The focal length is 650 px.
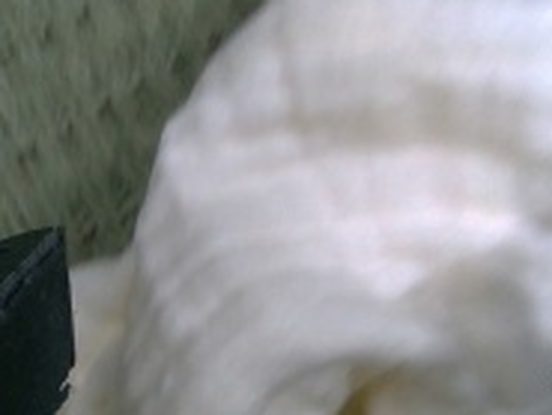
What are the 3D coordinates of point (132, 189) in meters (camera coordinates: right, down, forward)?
(-0.035, -0.004, 0.156)

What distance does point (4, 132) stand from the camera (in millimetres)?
160

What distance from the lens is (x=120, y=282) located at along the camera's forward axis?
0.147 meters

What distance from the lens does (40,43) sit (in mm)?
165

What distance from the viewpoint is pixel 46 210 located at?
15.5 centimetres

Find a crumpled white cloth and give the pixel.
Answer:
[460, 270]

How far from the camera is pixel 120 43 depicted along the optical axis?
0.542 ft

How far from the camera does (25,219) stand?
0.155 meters

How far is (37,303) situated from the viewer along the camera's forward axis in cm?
8.3

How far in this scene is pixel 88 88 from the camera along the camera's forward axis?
16.2cm
